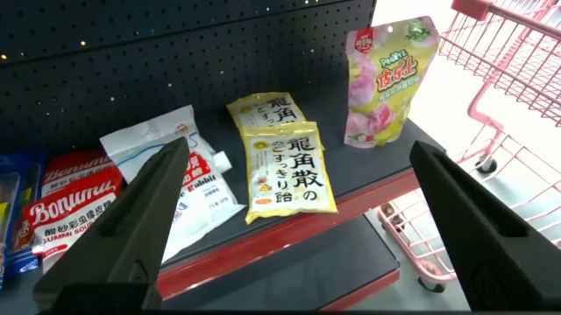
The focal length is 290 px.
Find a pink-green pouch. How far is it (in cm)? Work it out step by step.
Location: (385, 79)
Edges: (390, 141), (393, 21)
Size in the image = √((393 - 390)² + (141 - 21)²) = 120 px
True size ≈ 19.9 cm
Depth = focal length · true size / size in the image = 290 · 19.9 / 120 = 48.1 cm
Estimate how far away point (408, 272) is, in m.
0.875
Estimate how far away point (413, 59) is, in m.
0.447
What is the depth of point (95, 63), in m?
0.440
